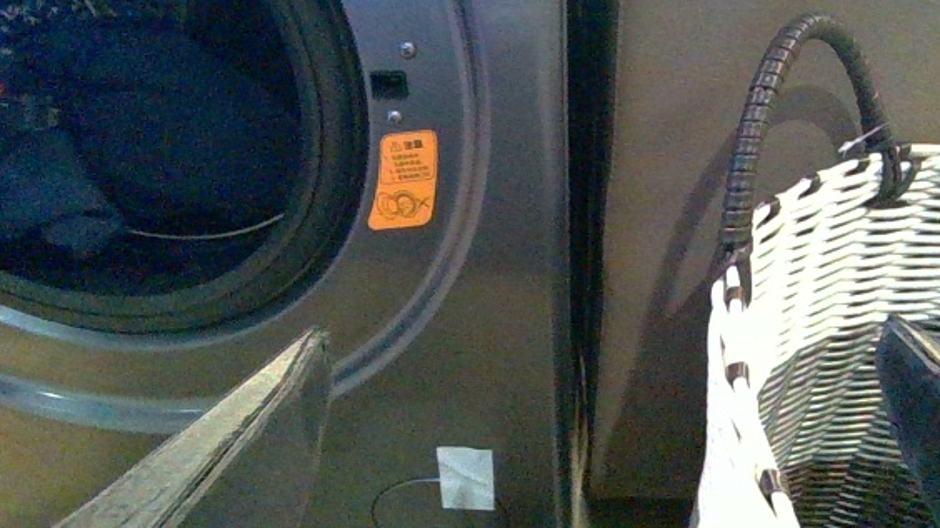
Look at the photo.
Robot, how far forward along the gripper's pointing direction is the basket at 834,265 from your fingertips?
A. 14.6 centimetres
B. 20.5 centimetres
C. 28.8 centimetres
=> B
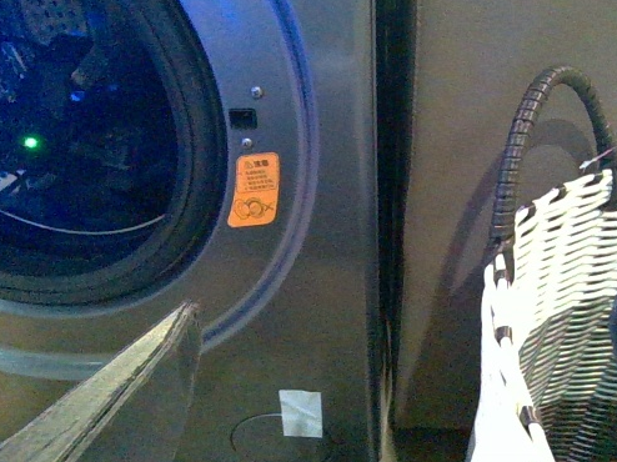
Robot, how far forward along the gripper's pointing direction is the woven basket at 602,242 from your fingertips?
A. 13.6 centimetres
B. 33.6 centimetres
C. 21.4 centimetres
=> C
